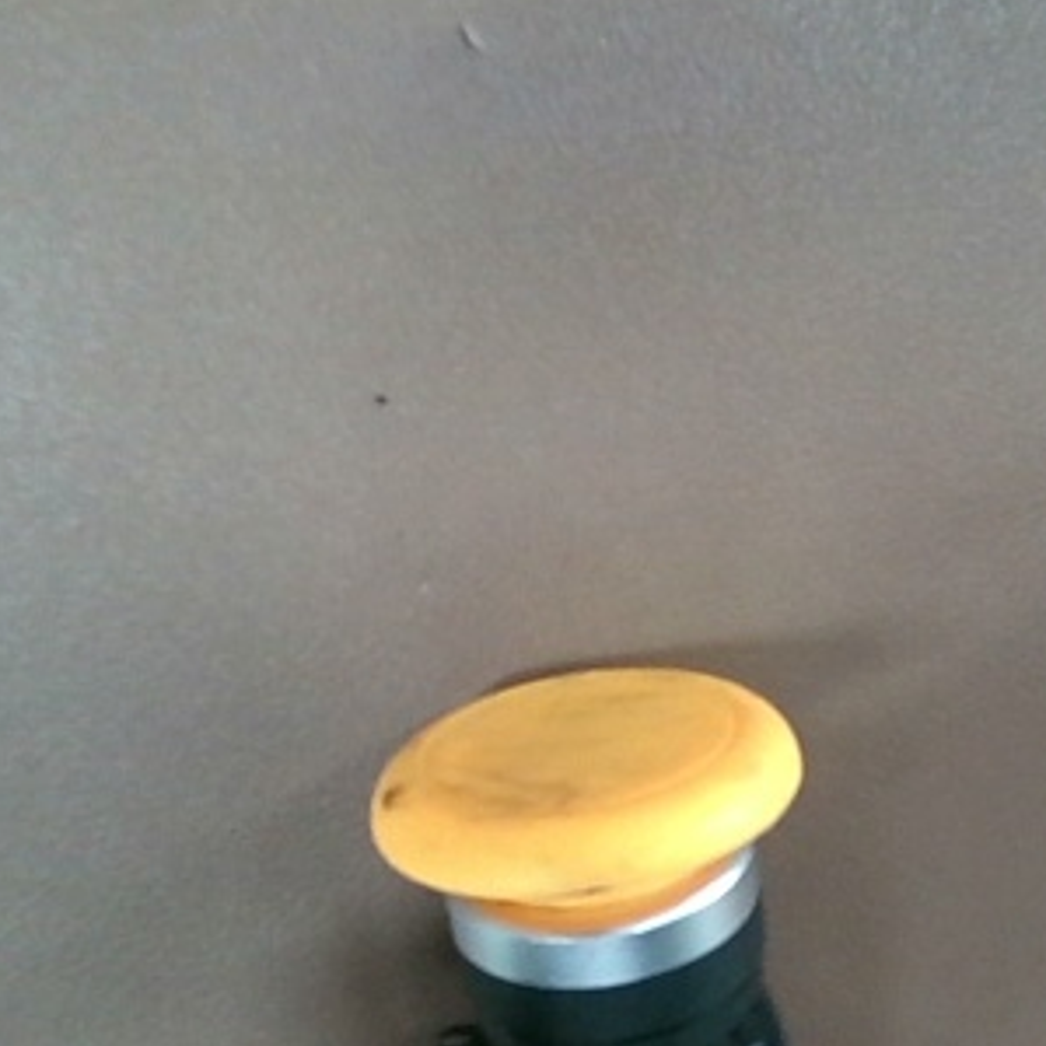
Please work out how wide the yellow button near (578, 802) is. 3.6 centimetres
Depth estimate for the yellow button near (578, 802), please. 11.0 centimetres
